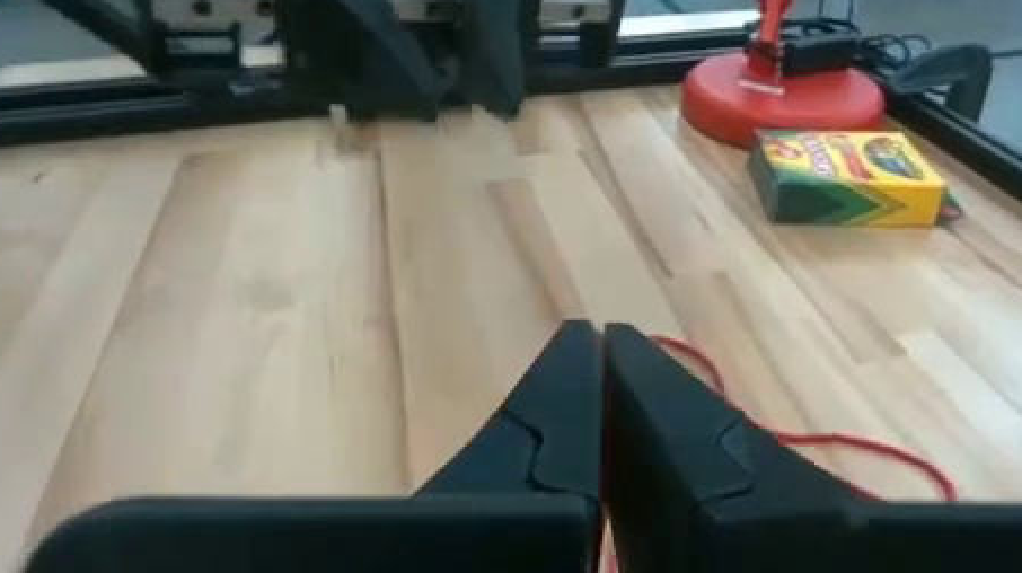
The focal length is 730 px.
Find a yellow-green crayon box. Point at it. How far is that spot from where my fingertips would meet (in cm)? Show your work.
Where the fingertips would meet: at (608, 350), depth ≈ 10.9 cm
Yellow-green crayon box: at (851, 179), depth ≈ 42.3 cm
Forward = object depth - fingertip depth = 42.3 - 10.9 = 31.4 cm
Right of the fingertips ≈ 17.2 cm
Down from the fingertips ≈ -4.6 cm
Distance = sqrt(forward^2 + right^2 + down^2) = sqrt(31.4^2 + 17.2^2 + (-4.6)^2) = 36.1 cm
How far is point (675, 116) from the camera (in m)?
0.568
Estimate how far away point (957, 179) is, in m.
0.481
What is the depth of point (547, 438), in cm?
6.9
